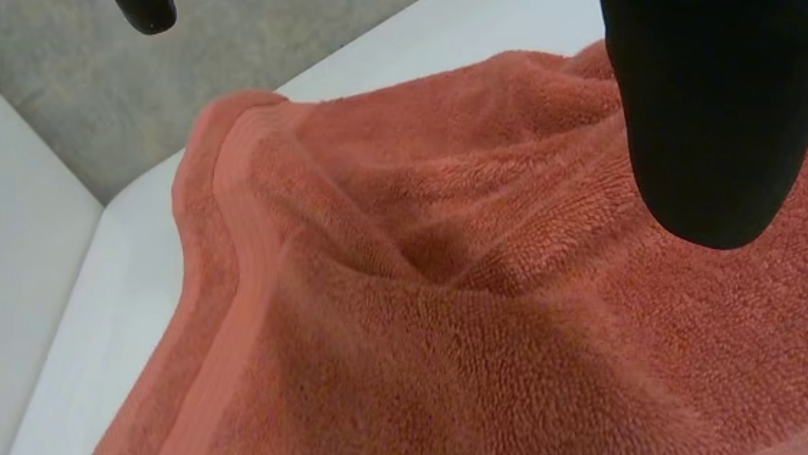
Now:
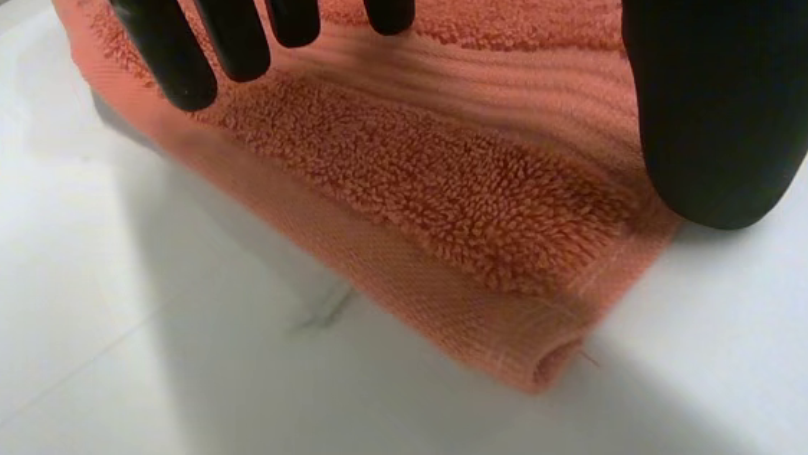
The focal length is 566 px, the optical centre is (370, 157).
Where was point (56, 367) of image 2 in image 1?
out of view
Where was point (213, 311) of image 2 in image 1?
out of view
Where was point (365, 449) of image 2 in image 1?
out of view
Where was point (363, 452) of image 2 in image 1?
out of view
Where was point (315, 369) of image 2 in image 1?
out of view
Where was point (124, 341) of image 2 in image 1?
out of view
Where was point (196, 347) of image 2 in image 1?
out of view
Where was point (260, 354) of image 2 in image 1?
out of view
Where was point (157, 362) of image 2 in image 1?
out of view
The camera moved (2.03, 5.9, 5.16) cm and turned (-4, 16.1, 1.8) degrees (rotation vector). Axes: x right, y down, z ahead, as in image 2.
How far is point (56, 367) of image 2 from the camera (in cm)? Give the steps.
Match in image 1: out of view, so can't triangulate
Depth ≈ 12.9 cm
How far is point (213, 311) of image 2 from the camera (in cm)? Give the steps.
Match in image 1: out of view, so can't triangulate
Depth ≈ 12.4 cm
